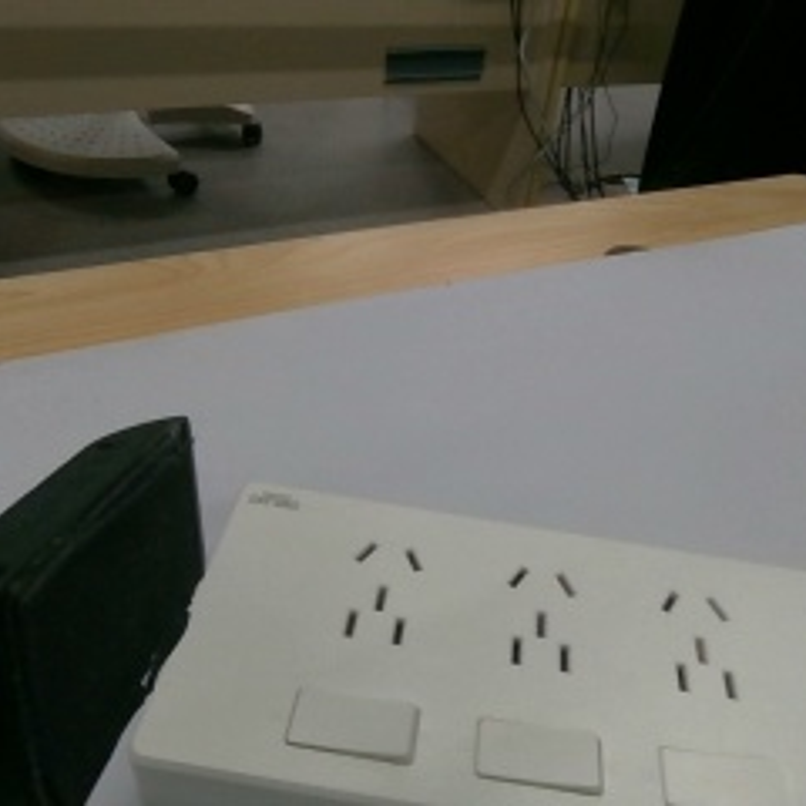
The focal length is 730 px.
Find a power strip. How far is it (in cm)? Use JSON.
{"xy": [428, 659], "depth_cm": 18.8}
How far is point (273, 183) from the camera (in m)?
1.77
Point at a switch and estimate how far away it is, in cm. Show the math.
Position in the image: (357, 727)
Opposite edges: (294, 714), (416, 736)
Span in pixels = sqrt((416 - 294)^2 + (736 - 714)^2) = 124 px
Actual span: about 3.0 cm
Depth = focal length * actual span / span in pixels = 730 * 3.0 / 124 = 17.7 cm
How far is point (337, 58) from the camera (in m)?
1.32
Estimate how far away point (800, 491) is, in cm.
28.6
